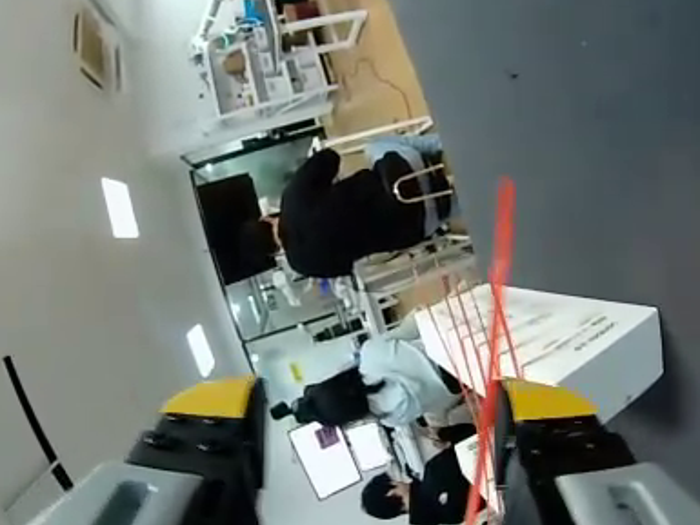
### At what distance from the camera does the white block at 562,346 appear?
About 0.24 m

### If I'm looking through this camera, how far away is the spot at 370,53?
About 2.83 m

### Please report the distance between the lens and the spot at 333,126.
About 5.14 m

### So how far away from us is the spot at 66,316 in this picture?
About 2.05 m

